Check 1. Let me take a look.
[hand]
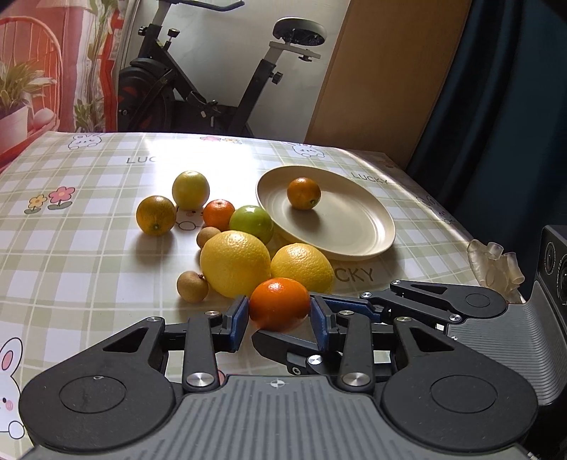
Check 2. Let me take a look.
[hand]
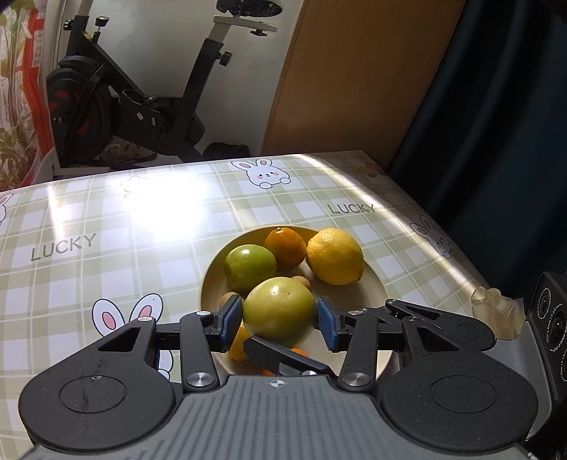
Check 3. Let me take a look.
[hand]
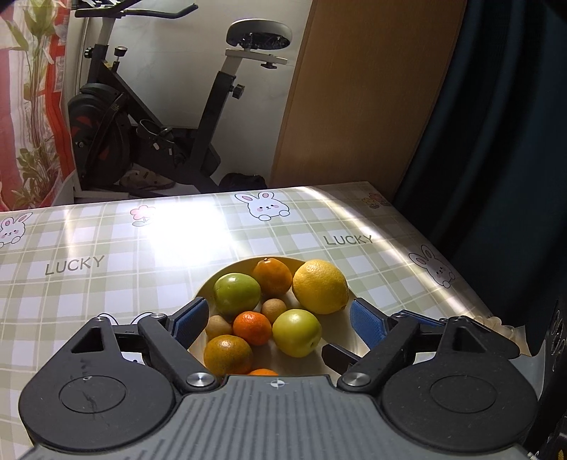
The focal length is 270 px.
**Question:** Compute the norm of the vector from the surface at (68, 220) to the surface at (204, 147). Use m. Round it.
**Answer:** 0.67

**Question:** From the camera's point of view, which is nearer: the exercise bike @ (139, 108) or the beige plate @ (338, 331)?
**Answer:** beige plate

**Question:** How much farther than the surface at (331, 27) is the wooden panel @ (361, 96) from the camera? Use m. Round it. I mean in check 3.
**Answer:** 0.09

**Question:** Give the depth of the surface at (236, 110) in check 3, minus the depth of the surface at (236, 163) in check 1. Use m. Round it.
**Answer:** 0.68

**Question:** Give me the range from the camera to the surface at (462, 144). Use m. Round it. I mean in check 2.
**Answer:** 0.42

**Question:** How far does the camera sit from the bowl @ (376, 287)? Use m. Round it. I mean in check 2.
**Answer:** 0.27

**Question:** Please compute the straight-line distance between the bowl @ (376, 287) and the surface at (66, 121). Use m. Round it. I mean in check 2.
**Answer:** 1.21

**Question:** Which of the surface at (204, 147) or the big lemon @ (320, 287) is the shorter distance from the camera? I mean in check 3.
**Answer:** big lemon @ (320, 287)

